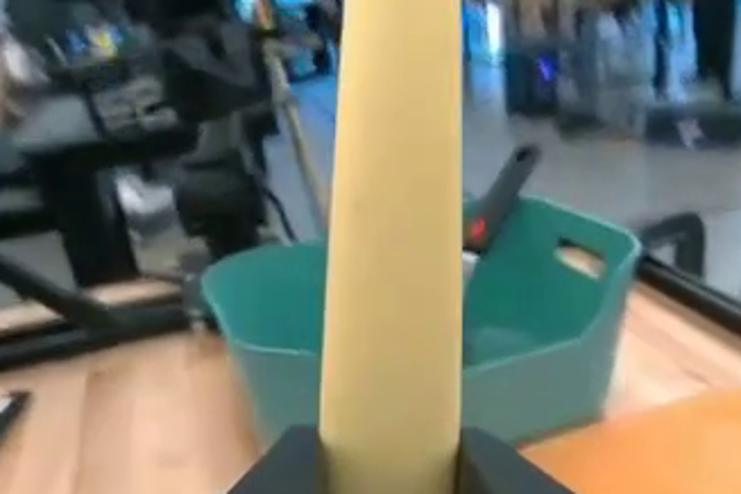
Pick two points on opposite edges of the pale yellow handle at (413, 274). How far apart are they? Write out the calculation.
Physical size ≈ 1.8 cm
Opposite edges: (330, 273), (461, 276)
Size in pixels = √((461 − 330)² + (276 − 273)²) = 131 px
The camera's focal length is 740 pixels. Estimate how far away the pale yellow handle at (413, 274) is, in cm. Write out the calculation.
Distance from the camera = focal length × physical size ÷ size in pixels = 740 × 1.8 ÷ 131 = 10.2 cm
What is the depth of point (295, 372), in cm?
40.9
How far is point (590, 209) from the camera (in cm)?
312.8
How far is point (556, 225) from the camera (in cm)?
55.7
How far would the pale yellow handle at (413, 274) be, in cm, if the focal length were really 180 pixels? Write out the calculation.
Distance from the camera = focal length × physical size ÷ size in pixels = 180 × 1.8 ÷ 131 = 2.5 cm
